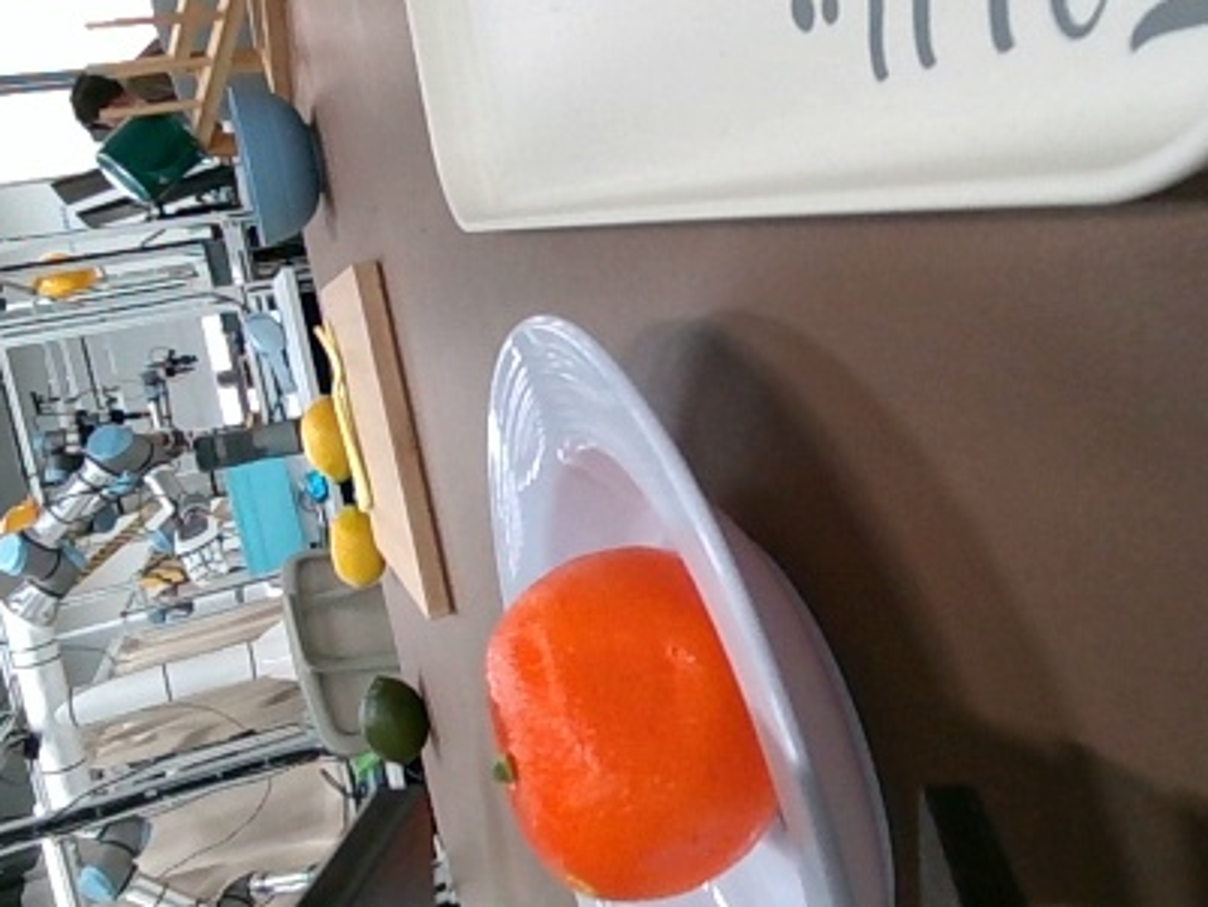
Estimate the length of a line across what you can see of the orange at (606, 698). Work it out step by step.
True span ≈ 7.1 cm
Opposite edges: (556, 570), (681, 890)
Span in the image = √((681 − 556)² + (890 − 570)²) = 344 px
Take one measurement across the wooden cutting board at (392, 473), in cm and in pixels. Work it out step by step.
True span ≈ 24.3 cm
Opposite edges: (346, 269), (424, 613)
Span in the image = √((424 − 346)² + (613 − 269)²) = 353 px
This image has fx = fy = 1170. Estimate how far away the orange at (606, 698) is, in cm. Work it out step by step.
Depth = focal length × true span ÷ span in the image = 1170 × 7.1 ÷ 344 = 24.1 cm
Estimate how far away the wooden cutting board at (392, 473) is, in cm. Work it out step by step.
Depth = focal length × true span ÷ span in the image = 1170 × 24.3 ÷ 353 = 80.5 cm
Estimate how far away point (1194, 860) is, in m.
0.144
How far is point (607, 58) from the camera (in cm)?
27.0
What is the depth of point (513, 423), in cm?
29.8
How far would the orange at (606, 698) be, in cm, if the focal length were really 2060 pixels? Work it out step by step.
Depth = focal length × true span ÷ span in the image = 2060 × 7.1 ÷ 344 = 42.5 cm
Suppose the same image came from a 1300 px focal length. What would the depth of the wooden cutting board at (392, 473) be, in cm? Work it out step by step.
Depth = focal length × true span ÷ span in the image = 1300 × 24.3 ÷ 353 = 89.5 cm
